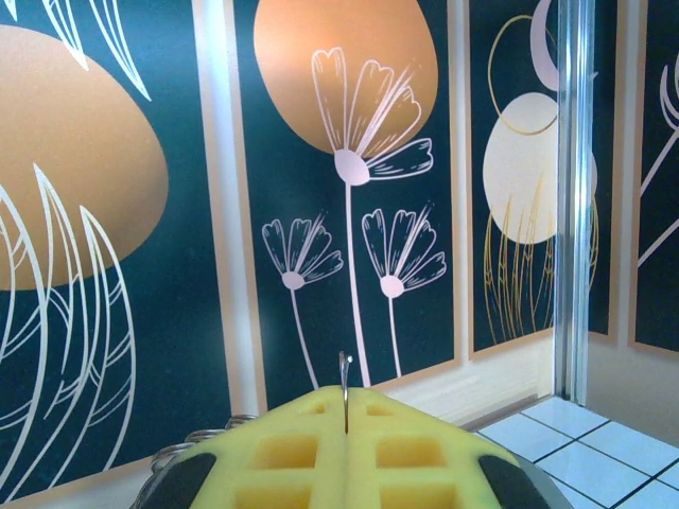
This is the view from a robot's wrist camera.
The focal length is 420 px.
Please tell me the depth of the spot at pixel (609, 364) as seen from the camera.
Answer: 733 millimetres.
How far away from the viewer does the spot at pixel (65, 28) sit?
Answer: 375 millimetres.
What's the extra depth of the spot at pixel (616, 69) beyond the spot at pixel (237, 386)?
Answer: 183 millimetres.
How much further away from here is the spot at pixel (554, 162) than the spot at pixel (444, 77)?
Answer: 141 millimetres.
How far is the spot at pixel (554, 162) away from the spot at pixel (444, 77)?
Answer: 284 millimetres.
Tell me the distance from the camera to the spot at pixel (559, 438).
Answer: 618 millimetres.
Can you estimate how far the spot at pixel (237, 386) is from the spot at pixel (616, 69)?
Answer: 745 millimetres.
